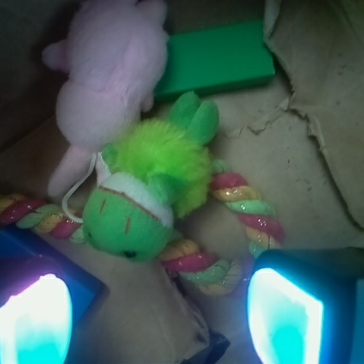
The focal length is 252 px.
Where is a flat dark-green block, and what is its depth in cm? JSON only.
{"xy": [218, 60], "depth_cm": 12.0}
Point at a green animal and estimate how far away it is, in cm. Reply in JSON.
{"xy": [147, 190], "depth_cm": 9.0}
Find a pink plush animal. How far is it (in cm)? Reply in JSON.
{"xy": [112, 74], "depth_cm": 10.0}
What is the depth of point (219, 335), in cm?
13.5
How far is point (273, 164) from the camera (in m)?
0.134
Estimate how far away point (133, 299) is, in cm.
14.1
